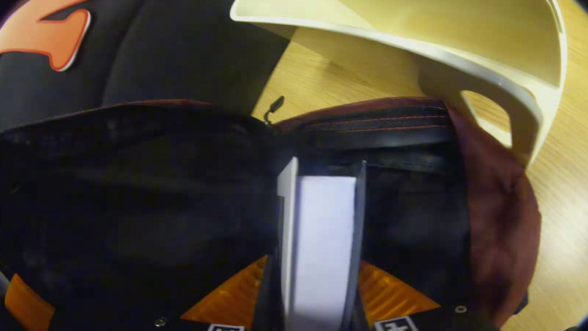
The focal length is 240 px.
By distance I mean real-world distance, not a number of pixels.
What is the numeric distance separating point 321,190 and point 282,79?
0.400m

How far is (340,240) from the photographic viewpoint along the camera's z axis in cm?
9.5

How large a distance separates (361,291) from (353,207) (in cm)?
4.7

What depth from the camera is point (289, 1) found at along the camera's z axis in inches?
6.50

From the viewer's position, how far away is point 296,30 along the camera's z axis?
0.448 feet

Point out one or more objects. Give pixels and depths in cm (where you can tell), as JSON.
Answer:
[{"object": "book", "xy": [317, 267], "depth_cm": 9.3}, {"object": "bookshelf", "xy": [432, 11]}]

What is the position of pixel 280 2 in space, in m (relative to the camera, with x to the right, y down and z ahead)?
(-0.013, -0.166, 0.163)

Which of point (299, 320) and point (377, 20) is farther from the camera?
point (377, 20)

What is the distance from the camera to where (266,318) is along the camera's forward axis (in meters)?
0.073

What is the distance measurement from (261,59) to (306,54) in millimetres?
92

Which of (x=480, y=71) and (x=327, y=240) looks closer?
(x=480, y=71)

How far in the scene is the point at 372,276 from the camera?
104 mm

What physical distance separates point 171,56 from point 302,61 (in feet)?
0.779

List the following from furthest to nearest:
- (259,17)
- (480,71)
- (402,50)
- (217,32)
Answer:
(217,32) > (259,17) > (402,50) > (480,71)

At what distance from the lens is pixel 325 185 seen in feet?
0.325

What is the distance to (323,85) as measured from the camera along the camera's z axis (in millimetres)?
343

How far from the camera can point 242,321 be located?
0.069 m

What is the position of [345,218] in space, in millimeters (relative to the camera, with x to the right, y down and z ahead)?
(22, 26, 97)
